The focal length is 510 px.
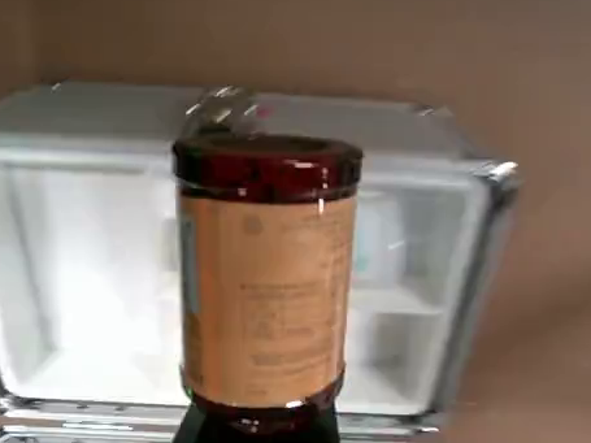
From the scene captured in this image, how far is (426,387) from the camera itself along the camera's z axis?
10.48 inches

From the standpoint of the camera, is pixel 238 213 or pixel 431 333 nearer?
pixel 238 213

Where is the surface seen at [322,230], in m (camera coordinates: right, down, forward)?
(0.006, 0.002, 0.108)

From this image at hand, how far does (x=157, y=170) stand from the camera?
206 millimetres

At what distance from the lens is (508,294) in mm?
374

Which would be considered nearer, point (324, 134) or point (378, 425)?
point (324, 134)

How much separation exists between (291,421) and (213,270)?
0.141 ft

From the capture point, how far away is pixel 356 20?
29.3 centimetres

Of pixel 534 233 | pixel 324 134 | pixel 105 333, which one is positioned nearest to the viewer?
pixel 324 134

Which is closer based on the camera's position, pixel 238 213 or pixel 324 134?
pixel 238 213

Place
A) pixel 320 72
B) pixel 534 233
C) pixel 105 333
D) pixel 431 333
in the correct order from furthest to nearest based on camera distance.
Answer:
1. pixel 534 233
2. pixel 320 72
3. pixel 105 333
4. pixel 431 333

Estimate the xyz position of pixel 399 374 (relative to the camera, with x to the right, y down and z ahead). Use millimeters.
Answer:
(62, 91, 293)

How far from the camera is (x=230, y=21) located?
11.52 inches

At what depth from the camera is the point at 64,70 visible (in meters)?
0.302

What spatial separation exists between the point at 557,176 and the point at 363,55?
15.3 centimetres

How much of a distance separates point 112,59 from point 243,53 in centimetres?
7.7

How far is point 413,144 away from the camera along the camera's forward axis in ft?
0.735

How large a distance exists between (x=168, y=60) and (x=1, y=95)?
4.13 inches

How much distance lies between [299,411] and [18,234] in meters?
0.198

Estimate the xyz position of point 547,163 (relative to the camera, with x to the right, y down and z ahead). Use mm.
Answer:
(164, -38, 330)

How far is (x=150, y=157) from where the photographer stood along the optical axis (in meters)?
0.202

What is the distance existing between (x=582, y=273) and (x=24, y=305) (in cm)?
36.8

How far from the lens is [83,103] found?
25.1 centimetres
